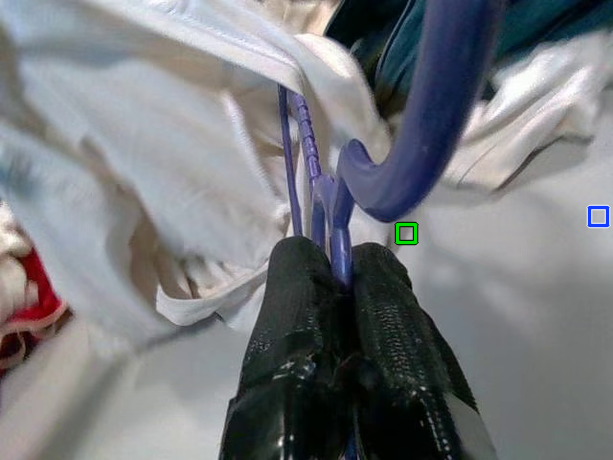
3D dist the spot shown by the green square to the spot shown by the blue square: 4 inches
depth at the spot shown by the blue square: 6 inches
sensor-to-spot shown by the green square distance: 9 inches
